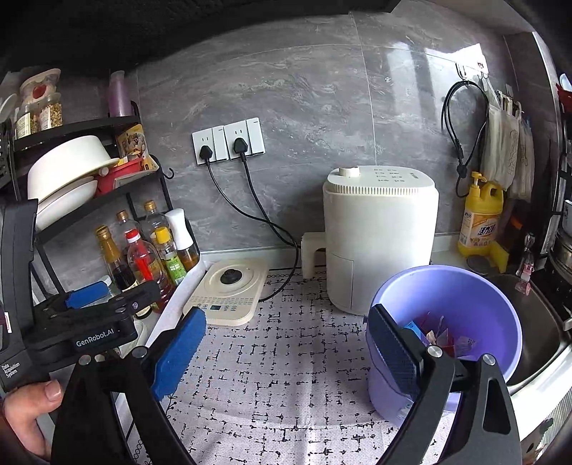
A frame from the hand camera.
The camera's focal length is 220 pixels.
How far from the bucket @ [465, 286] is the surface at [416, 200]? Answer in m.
0.143 m

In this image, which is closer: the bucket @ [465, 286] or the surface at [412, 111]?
the bucket @ [465, 286]

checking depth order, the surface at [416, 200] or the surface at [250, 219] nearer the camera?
the surface at [416, 200]

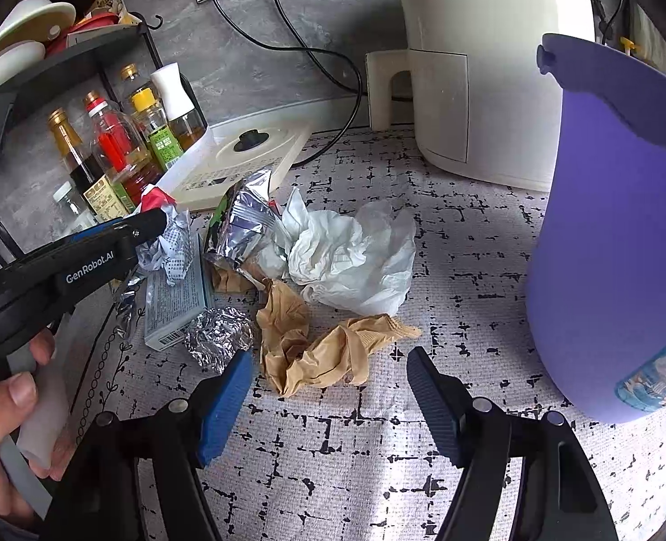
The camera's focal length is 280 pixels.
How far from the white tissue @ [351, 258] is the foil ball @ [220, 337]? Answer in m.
0.097 m

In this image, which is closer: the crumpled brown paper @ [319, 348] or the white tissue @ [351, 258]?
the crumpled brown paper

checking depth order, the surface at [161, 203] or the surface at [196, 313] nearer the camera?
the surface at [161, 203]

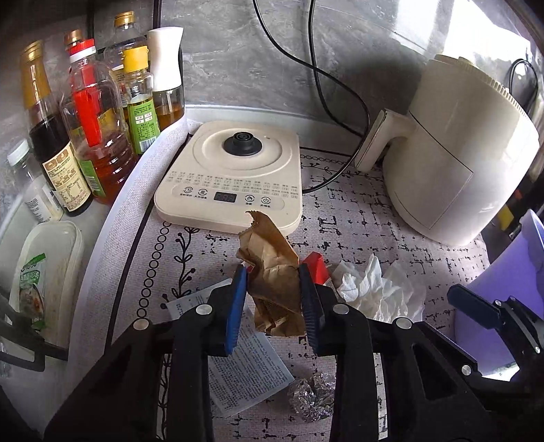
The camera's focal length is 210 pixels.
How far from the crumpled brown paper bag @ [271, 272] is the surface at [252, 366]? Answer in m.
0.082 m

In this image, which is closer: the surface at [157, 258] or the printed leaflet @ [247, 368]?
the printed leaflet @ [247, 368]

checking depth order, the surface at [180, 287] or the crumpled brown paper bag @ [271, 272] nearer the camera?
the crumpled brown paper bag @ [271, 272]

